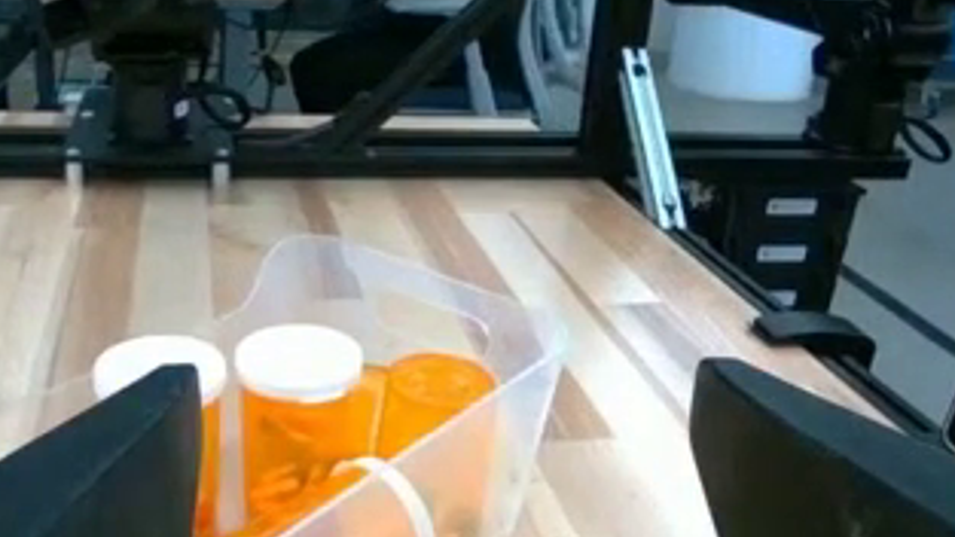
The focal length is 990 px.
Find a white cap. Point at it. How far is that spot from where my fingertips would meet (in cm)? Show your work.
Where the fingertips would meet: pixel (459, 409), depth ≈ 11.0 cm
White cap: pixel (303, 361), depth ≈ 36.0 cm
Forward = object depth - fingertip depth = 36.0 - 11.0 = 25.0 cm
Right of the fingertips ≈ -3.4 cm
Down from the fingertips ≈ 2.6 cm
Distance = √(forward² + right² + down²) = √(25.0² + (-3.4)² + 2.6²) = 25.4 cm
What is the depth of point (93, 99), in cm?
82.6
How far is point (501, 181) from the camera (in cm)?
81.1
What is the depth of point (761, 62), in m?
3.661
